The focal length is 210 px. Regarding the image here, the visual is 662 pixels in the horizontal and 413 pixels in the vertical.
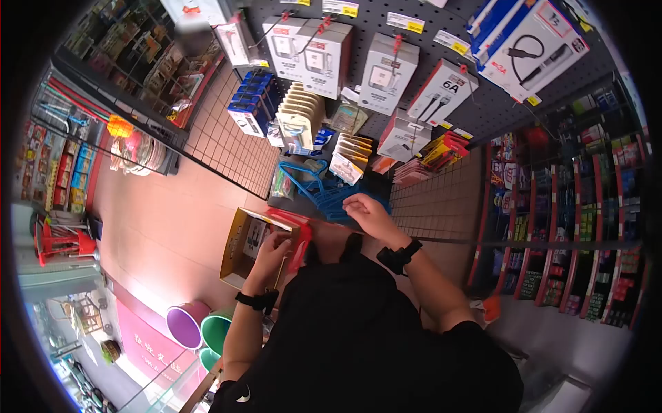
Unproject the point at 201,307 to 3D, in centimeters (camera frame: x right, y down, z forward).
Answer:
(-101.8, 76.2, 125.5)

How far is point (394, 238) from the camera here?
1.378ft

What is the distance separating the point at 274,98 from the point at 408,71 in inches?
17.34

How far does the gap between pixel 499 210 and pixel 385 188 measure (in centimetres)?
92.8

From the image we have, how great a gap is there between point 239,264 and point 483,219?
1687mm

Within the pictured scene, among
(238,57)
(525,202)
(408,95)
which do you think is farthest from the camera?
(525,202)

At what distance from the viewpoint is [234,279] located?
74.7 centimetres

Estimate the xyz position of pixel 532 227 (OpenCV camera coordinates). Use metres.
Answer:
(1.312, 0.136, 0.945)

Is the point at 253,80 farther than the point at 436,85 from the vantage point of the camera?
Yes

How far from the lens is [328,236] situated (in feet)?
4.875

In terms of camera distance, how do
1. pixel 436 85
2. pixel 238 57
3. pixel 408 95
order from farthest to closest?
pixel 408 95 > pixel 238 57 > pixel 436 85

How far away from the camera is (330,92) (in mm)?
411

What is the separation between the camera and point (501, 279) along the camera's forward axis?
104.0 centimetres

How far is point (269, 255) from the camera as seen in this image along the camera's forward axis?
45.9 cm

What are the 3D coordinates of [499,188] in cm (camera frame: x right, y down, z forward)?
(128.4, -15.2, 128.8)

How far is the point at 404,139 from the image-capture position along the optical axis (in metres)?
0.539

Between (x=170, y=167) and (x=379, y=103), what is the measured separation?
1.769 meters

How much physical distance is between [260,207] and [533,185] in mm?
1960

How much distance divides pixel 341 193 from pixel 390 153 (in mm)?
599

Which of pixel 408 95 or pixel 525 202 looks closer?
pixel 408 95

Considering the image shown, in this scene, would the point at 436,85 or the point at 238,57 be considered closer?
the point at 436,85

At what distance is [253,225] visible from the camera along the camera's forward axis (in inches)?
35.13

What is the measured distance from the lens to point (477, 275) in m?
1.252
